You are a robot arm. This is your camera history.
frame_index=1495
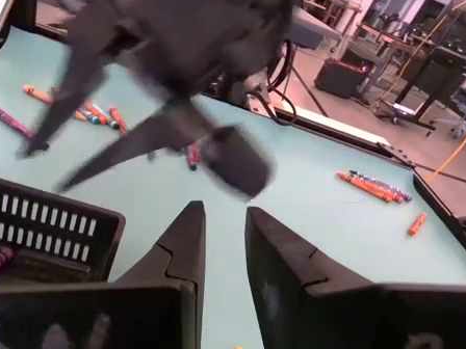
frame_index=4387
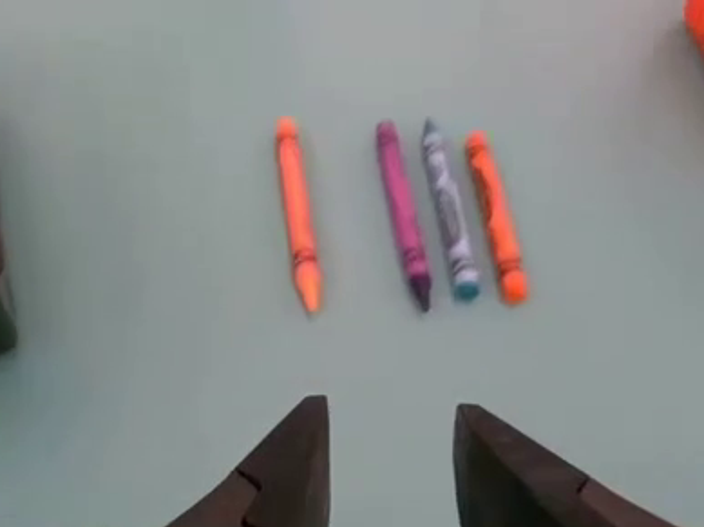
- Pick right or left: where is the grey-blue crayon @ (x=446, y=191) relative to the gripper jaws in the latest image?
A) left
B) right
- B)
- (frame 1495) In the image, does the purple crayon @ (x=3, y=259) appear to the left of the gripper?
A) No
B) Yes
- B)
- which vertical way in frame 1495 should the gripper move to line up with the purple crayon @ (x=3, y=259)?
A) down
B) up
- A)
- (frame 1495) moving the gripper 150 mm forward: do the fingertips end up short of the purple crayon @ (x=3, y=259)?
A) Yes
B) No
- B)
